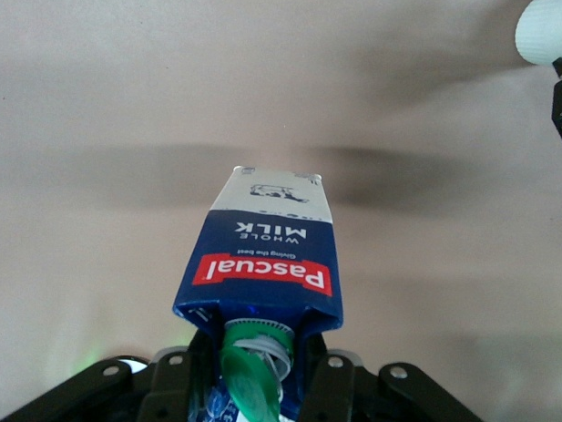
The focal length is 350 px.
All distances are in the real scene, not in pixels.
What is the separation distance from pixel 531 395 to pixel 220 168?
0.70 m

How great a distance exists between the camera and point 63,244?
1.762 ft

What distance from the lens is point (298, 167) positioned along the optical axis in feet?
1.54

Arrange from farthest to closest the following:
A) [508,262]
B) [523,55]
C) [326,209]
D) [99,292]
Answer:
[99,292], [508,262], [523,55], [326,209]

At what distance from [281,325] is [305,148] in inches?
13.84

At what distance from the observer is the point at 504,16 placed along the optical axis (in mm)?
384

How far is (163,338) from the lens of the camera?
61.7 cm

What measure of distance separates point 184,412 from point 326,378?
0.04 meters

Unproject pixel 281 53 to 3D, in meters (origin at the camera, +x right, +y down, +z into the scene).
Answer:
(0.001, -0.183, 0.409)

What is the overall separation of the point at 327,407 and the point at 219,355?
0.06 m

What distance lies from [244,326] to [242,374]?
0.63 inches

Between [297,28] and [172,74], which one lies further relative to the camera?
[172,74]

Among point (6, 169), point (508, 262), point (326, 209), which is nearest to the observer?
point (326, 209)

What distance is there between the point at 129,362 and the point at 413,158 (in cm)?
59.5

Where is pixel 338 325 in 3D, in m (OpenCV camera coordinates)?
(0.021, 0.041, 0.127)

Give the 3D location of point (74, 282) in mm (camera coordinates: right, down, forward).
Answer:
(-334, 115, 568)

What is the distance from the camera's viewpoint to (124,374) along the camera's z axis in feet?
0.35

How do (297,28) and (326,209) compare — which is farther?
(297,28)

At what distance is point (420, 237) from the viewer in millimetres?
510

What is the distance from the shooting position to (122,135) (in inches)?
18.05

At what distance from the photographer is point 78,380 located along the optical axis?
10.4 centimetres

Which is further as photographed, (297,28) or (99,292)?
(99,292)

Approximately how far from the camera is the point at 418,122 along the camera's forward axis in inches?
17.24
